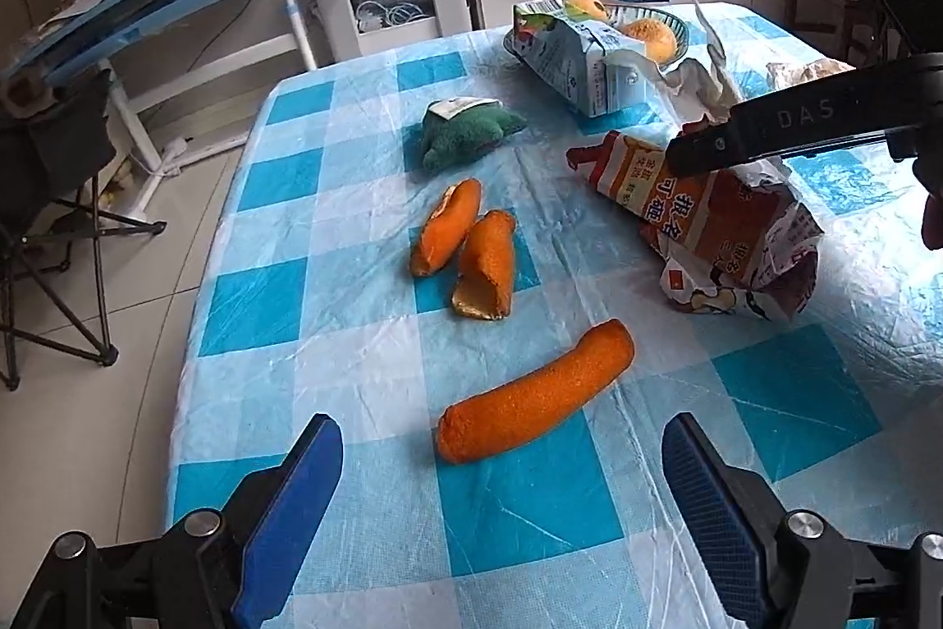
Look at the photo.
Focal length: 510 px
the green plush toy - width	5.6 centimetres.
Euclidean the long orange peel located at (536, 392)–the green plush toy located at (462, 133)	16.3 centimetres.
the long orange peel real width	2.0 centimetres.
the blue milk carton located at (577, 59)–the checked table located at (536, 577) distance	26.2 centimetres.
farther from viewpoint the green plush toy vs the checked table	The green plush toy.
